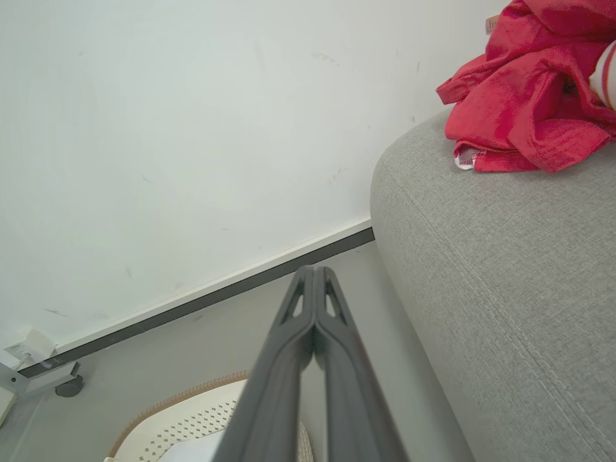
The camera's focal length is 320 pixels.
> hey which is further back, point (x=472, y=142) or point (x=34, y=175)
point (x=34, y=175)
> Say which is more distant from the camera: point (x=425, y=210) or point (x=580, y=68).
point (x=425, y=210)
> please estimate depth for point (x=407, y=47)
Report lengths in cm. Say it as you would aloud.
fifty-nine centimetres
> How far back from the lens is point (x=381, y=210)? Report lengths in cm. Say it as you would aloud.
forty centimetres
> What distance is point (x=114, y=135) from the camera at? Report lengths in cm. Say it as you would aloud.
sixty-two centimetres
